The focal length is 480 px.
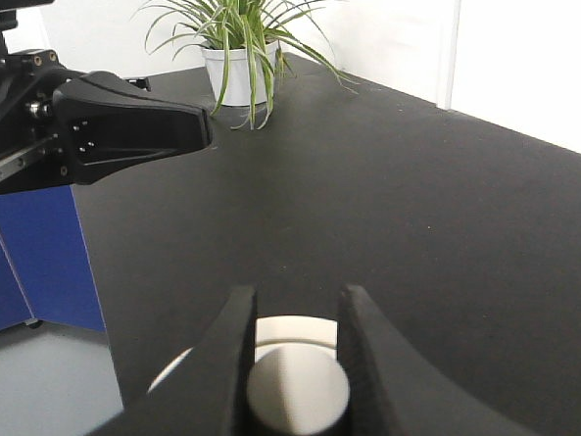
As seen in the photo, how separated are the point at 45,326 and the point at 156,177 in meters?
1.114

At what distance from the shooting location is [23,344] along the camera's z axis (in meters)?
1.584

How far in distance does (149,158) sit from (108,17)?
123.7 centimetres

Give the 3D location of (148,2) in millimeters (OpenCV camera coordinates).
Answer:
(-385, -586, 1311)

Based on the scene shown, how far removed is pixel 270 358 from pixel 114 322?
0.447 metres

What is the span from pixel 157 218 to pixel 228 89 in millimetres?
482

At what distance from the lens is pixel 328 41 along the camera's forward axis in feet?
4.108

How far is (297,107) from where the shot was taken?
106.0 cm

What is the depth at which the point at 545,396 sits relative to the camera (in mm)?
393

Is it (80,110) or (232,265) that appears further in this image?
(232,265)

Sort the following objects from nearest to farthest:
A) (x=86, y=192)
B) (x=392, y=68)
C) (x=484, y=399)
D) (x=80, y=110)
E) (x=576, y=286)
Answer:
(x=80, y=110)
(x=484, y=399)
(x=576, y=286)
(x=86, y=192)
(x=392, y=68)

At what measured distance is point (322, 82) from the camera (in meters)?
1.207

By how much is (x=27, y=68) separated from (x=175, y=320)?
1.010 feet

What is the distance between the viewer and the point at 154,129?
0.836 feet

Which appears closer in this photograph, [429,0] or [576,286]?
[576,286]

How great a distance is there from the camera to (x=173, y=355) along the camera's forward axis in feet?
1.525

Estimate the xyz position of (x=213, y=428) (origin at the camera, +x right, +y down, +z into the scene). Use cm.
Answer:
(-1.1, 2.9, 6.8)

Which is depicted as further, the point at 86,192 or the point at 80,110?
the point at 86,192

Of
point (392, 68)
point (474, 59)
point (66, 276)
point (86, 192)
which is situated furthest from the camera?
point (66, 276)

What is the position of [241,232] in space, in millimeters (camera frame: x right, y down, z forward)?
(-64, 19, 636)

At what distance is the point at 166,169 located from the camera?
831 mm

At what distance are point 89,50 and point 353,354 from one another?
1434 mm

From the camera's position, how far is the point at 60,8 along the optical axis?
4.131ft
